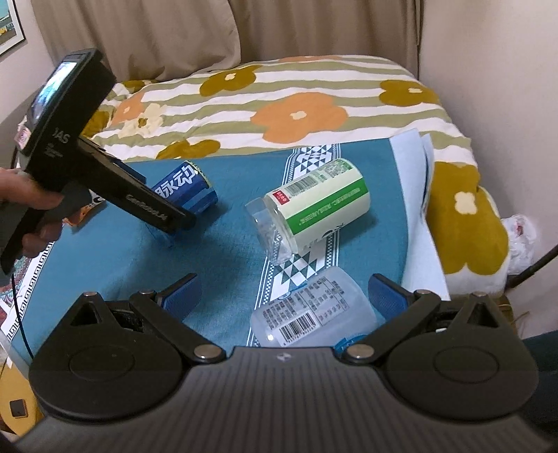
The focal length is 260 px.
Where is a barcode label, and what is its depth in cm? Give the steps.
Position in the image: (307, 183)
Edges: (288, 192), (314, 178)
Span in pixels = √((314 − 288)² + (192 − 178)²) = 30 px
Physical span ≈ 2.7 cm
Distance = focal length × physical span / span in pixels = 260 × 2.7 / 30 = 23.4 cm
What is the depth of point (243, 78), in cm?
94.8
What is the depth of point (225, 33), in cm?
99.1
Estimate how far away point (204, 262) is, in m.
0.264
